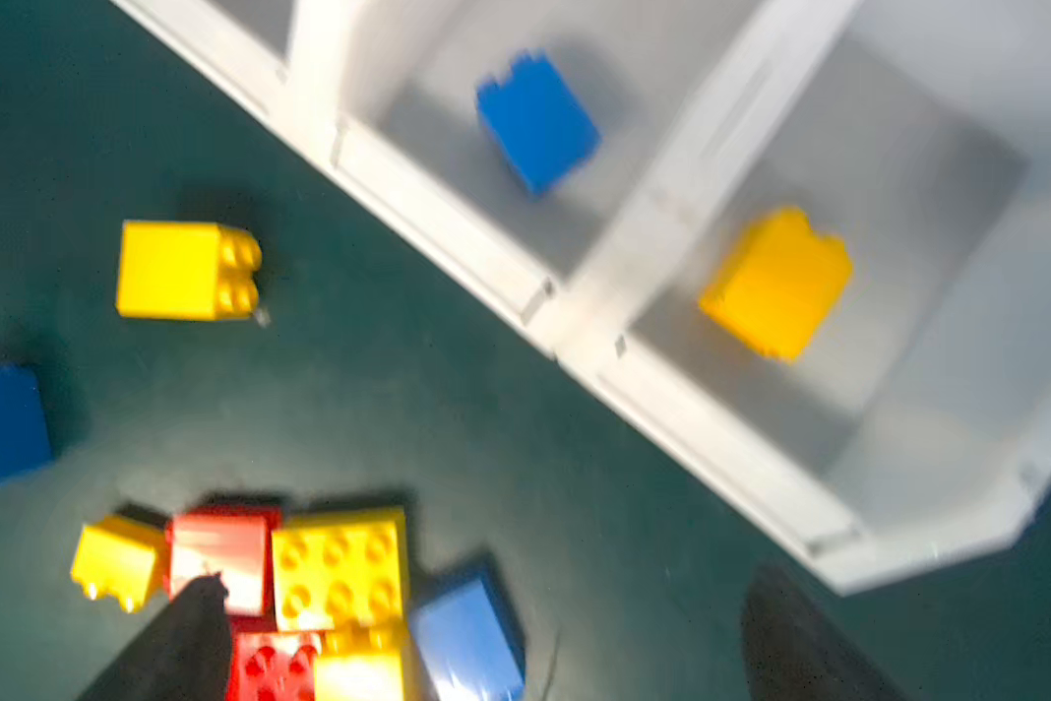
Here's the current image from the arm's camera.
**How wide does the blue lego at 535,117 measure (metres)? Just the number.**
0.033

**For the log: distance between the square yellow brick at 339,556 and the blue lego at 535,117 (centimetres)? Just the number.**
17.5

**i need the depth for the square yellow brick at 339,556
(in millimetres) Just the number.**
257

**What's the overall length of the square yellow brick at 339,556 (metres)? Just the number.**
0.053

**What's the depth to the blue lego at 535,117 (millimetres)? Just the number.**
252

